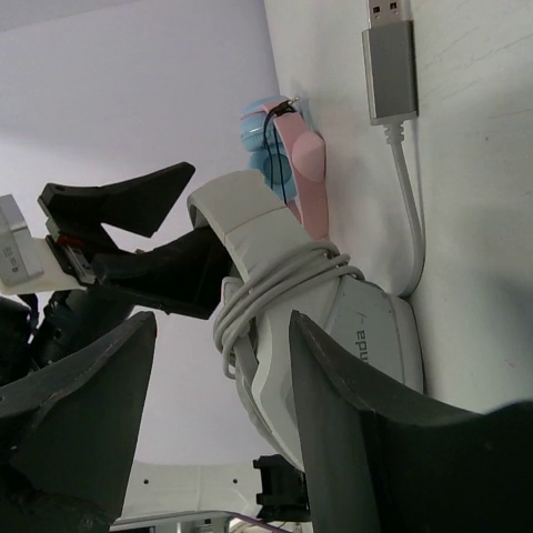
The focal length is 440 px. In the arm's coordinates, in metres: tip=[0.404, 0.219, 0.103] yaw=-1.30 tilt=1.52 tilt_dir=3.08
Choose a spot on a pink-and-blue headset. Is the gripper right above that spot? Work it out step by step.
Pink-and-blue headset: at (288, 152)
Going straight down, the gripper lands at: (483, 288)
Error right in the picture ≈ 0.041 m (measured in the arm's xy plane; from this camera angle, the point appears left of the landing spot)
Error up in the picture ≈ -0.320 m (measured in the arm's xy plane; from this camera angle, the point appears above the landing spot)
Picture right, in the arm's axes = (cos(yaw), sin(yaw)) = (cos(-1.30), sin(-1.30)) = (0.267, -0.964)
Picture up, in the arm's axes = (-sin(yaw), cos(yaw)) = (0.964, 0.267)
Move = error right · picture right + error up · picture up = 0.041 · (0.267, -0.964) + (-0.320) · (0.964, 0.267) = (-0.298, -0.125) m
Target = tip + move = (0.404, 0.219) + (-0.298, -0.125) = (0.106, 0.094) m
Distance to move = √((-0.298)² + (-0.125)²) = 0.323 m
Lined up (within 0.02 m)? 0.323 ≥ 0.02, so no
